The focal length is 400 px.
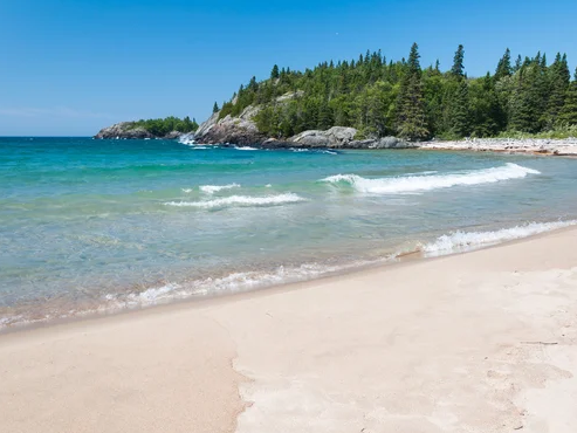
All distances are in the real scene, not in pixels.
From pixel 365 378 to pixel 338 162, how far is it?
139 ft

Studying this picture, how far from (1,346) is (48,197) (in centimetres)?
1599

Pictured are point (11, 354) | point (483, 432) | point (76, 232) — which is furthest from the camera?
point (76, 232)

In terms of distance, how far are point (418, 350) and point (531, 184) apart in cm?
2208

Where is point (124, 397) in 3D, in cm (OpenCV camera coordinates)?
(-150, 166, 380)

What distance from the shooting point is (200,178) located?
95.1 feet

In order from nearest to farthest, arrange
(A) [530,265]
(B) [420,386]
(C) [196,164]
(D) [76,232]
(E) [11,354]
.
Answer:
1. (B) [420,386]
2. (E) [11,354]
3. (A) [530,265]
4. (D) [76,232]
5. (C) [196,164]

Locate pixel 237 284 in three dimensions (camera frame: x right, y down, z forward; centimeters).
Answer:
(-92, 124, 735)

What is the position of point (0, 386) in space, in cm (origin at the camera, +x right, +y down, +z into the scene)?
(-282, 167, 413)

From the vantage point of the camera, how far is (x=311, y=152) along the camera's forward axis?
222ft

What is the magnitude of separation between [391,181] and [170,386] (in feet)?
70.9

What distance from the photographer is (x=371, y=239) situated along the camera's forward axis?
1058cm

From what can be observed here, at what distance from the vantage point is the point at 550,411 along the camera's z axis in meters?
3.19

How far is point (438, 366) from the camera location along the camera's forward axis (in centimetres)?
399

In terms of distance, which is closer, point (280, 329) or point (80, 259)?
point (280, 329)

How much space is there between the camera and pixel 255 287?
7.22 metres

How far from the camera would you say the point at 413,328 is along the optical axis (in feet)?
16.2

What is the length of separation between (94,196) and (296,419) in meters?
18.9

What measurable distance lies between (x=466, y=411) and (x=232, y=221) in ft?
34.7

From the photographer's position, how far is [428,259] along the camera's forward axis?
8632 millimetres

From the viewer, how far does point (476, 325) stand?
4.91m

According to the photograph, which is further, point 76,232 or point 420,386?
point 76,232
